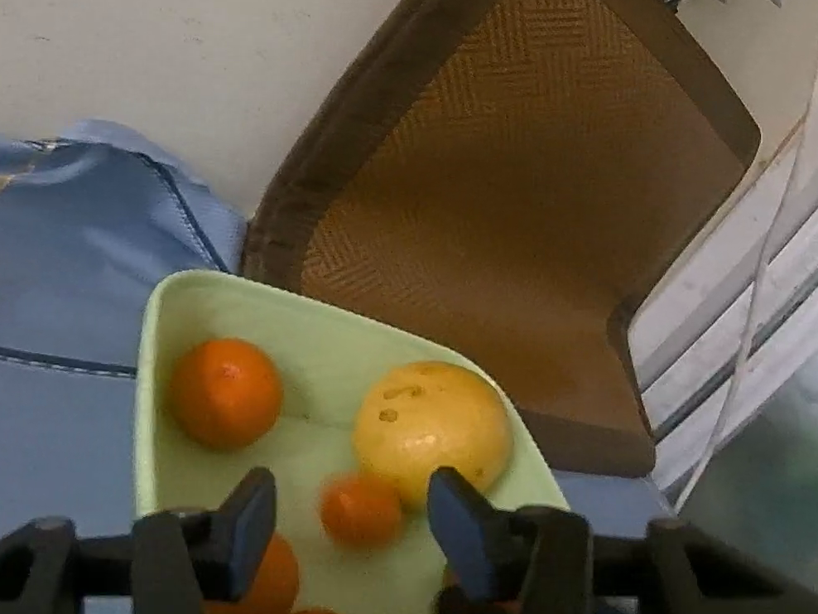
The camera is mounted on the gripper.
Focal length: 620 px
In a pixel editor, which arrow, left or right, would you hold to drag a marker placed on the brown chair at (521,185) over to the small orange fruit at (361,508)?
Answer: left
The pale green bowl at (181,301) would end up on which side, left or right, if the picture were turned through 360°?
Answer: left
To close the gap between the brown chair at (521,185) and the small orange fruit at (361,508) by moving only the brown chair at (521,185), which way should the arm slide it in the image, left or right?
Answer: left
